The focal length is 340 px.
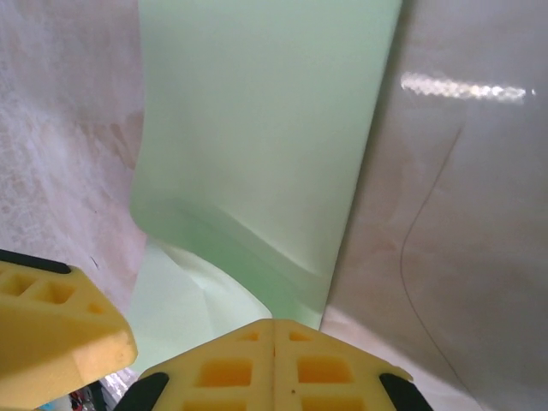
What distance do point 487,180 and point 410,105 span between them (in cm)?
2.1

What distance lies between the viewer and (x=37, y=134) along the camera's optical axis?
0.228m

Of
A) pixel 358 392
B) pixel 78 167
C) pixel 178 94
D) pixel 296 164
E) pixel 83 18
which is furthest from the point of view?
pixel 78 167

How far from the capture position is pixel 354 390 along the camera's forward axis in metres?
0.058

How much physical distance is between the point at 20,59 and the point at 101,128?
98mm

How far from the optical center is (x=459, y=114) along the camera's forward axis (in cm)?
6.4

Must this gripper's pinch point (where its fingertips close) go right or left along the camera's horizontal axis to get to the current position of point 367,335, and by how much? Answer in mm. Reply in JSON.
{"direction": "right", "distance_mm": 26}

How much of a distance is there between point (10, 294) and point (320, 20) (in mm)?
116

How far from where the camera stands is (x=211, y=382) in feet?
0.234

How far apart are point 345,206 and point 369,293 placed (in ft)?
0.080

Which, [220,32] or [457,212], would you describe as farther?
[220,32]

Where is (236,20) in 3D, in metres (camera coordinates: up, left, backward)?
(0.051, 0.010, -0.091)

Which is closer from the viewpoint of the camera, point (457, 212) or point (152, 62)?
point (457, 212)

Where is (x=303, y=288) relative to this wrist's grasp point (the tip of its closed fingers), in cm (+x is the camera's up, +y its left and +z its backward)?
(1.1, -0.9, -1.2)

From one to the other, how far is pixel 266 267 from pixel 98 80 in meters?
0.115

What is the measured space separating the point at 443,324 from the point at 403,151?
0.138ft

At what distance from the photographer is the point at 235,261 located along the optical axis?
124mm

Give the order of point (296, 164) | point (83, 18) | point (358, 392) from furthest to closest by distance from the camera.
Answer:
point (83, 18) → point (296, 164) → point (358, 392)

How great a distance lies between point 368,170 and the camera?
0.079m

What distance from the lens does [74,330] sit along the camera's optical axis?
97 mm

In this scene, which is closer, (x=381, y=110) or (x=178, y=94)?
(x=381, y=110)

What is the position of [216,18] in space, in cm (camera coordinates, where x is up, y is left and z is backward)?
(5.4, 1.7, -9.5)

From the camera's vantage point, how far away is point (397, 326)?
0.087 meters

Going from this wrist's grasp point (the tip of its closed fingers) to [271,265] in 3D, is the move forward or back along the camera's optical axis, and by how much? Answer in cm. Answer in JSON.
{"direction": "forward", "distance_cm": 1.9}

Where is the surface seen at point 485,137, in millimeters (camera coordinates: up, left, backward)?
(13, -39, -62)

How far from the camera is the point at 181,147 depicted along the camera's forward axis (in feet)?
0.410

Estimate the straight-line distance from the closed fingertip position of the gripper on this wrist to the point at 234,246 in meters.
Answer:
0.039
